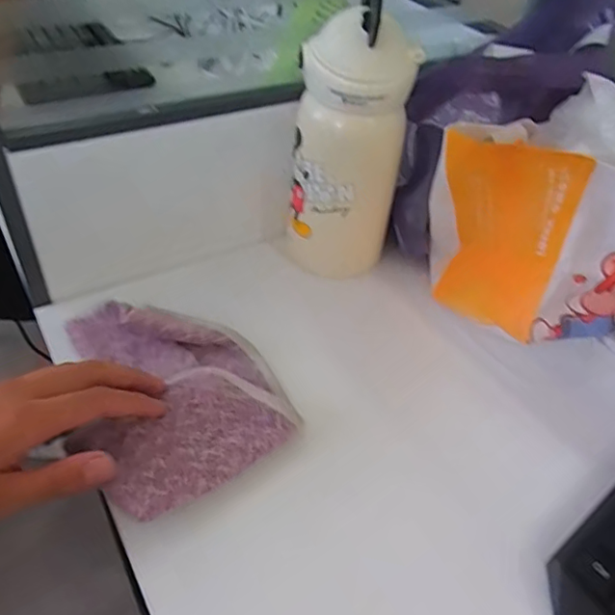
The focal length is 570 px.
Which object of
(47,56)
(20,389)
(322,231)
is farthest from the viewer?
(322,231)

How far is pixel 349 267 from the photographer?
1.607ft

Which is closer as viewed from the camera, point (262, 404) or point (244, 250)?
point (262, 404)

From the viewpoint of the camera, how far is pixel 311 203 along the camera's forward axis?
44.4cm

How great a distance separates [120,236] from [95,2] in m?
0.169

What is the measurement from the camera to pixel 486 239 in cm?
45.1

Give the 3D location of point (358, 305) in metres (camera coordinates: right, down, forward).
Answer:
(0.043, -0.002, 0.480)

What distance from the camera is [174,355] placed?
406 mm

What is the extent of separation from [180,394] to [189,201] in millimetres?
171

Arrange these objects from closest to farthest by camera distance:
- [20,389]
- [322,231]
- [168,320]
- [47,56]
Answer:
[20,389], [47,56], [168,320], [322,231]

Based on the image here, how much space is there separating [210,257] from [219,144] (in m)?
0.103

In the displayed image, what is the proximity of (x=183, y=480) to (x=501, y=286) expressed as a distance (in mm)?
268

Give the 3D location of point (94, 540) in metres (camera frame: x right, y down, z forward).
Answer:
(-0.384, 0.420, 1.025)

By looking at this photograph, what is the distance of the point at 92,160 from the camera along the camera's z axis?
0.394m

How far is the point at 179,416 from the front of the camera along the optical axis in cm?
34.9

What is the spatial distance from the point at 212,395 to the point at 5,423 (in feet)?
0.396

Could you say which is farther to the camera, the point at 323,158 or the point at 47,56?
the point at 323,158

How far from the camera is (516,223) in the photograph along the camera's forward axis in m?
0.426

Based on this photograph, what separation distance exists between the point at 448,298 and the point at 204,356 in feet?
0.665

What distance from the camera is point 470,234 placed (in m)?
0.458

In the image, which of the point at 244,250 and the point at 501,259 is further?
the point at 244,250

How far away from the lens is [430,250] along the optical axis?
0.488 meters

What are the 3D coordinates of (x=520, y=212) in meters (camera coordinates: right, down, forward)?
(0.157, -0.070, 0.421)
